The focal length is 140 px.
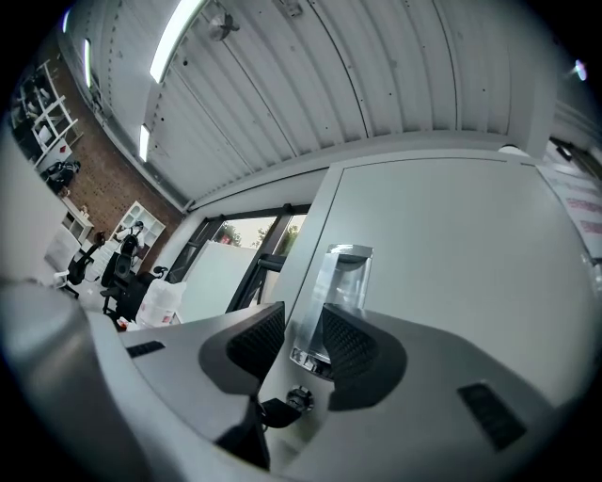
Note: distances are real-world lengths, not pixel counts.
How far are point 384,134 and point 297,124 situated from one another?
2.469 ft

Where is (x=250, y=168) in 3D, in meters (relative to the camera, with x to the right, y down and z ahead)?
(-0.720, -0.928, 1.749)

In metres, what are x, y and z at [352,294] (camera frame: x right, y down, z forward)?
(0.038, 0.045, 0.105)

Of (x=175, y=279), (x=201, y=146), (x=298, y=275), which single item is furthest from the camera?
(x=175, y=279)

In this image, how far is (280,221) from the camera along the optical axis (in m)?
1.48

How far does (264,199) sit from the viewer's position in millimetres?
1748

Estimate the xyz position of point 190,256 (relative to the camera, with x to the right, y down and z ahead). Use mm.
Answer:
(-2279, 393, 2409)

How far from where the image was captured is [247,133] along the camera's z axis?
1.30 metres

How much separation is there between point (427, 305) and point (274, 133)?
1636mm

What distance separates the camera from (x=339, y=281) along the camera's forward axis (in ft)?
0.38

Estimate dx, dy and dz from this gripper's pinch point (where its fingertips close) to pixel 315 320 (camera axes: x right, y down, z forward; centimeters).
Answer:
(1.7, 1.9, 0.7)

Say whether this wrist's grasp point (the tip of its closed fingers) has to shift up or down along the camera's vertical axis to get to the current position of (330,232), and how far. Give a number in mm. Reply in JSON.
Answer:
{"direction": "up", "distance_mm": 58}

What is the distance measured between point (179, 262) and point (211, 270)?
1703 millimetres

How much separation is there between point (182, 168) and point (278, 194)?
2413 millimetres

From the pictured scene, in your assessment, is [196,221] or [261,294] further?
[196,221]

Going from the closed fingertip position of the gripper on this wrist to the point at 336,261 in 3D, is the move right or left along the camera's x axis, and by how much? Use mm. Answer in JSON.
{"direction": "right", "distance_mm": 36}

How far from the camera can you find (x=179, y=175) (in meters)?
2.46

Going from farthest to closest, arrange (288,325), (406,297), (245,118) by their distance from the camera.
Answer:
(245,118) > (288,325) > (406,297)

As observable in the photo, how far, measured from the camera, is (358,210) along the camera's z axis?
15.0 centimetres

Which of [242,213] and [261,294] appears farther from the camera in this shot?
[242,213]

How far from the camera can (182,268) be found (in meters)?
2.31

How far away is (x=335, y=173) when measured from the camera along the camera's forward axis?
22.0 cm

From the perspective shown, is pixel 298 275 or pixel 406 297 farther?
pixel 298 275

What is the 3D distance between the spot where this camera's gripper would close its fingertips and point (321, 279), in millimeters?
32

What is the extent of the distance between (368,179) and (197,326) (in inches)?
8.69

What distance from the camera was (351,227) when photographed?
0.14 m

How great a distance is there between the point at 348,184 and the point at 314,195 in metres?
1.27
